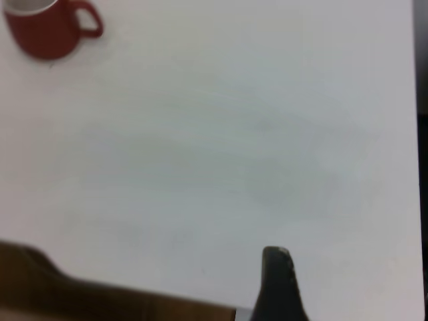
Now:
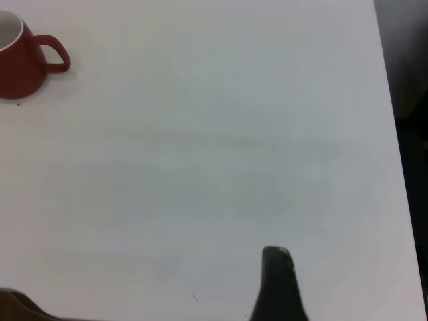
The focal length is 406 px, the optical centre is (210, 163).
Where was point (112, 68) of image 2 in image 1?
[143, 38]
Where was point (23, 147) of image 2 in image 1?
[53, 108]
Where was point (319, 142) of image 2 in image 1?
[339, 131]
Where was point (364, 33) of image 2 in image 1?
[397, 26]
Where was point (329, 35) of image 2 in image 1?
[362, 25]
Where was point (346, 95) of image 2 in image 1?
[372, 88]
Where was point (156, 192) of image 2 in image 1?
[176, 165]
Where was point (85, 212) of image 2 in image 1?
[107, 176]
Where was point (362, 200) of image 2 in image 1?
[374, 192]
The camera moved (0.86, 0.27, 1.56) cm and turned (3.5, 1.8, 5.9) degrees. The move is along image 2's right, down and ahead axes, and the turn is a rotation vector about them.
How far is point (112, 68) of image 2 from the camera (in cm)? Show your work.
Same point in image 1: (143, 38)
Lens distortion: small
With the camera's turn undone = (143, 38) rotated by (-3.5, -1.8, -5.9) degrees = (120, 72)
Parallax in x = 120 - 112 = 8 px, too small to triangulate
Depth by eye: about 59.6 cm
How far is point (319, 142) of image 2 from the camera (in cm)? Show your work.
Same point in image 1: (339, 131)
Lens distortion: small
With the camera's turn undone = (339, 131) rotated by (-3.5, -1.8, -5.9) degrees = (322, 144)
Parallax in x = 322 - 319 = 3 px, too small to triangulate
Depth by eye: about 54.5 cm
